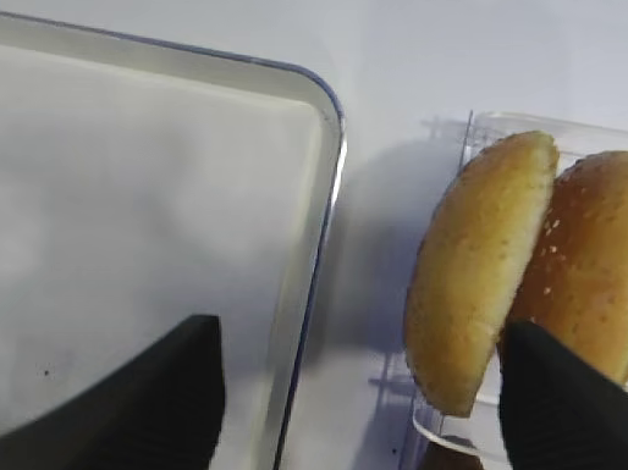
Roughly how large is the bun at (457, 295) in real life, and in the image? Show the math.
Actual span ~ 8.4 cm
Opposite edges: (421, 391), (520, 135)
Apparent span = sqrt((520 - 421)**2 + (391 - 135)**2) = 274 px
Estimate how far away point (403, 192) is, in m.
0.273
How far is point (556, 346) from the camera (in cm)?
10.5
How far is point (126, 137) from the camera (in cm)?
29.0
